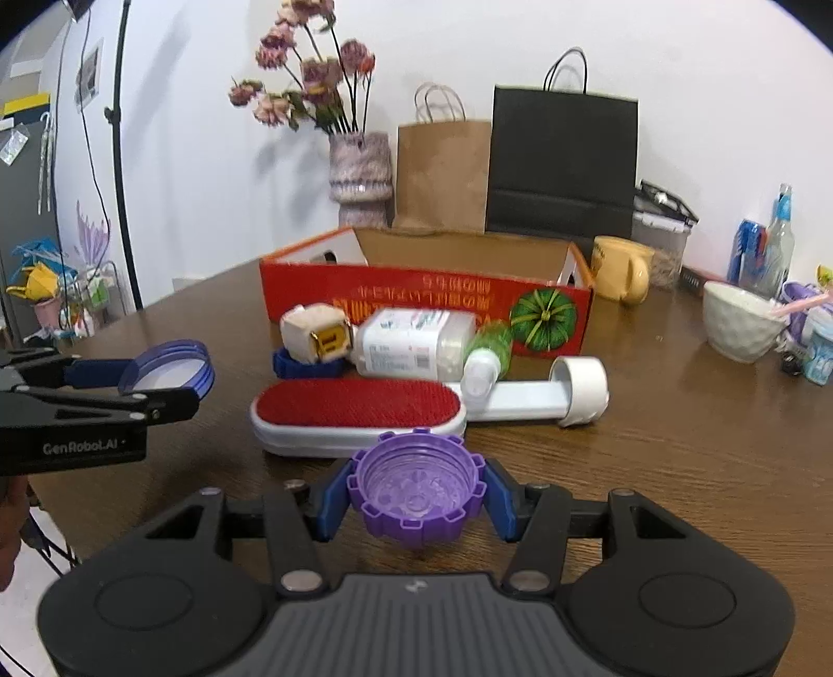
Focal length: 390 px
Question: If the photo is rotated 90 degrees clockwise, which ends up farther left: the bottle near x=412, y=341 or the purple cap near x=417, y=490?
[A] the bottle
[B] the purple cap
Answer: B

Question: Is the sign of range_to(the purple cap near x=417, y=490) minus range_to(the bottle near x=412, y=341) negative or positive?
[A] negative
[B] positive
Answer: A

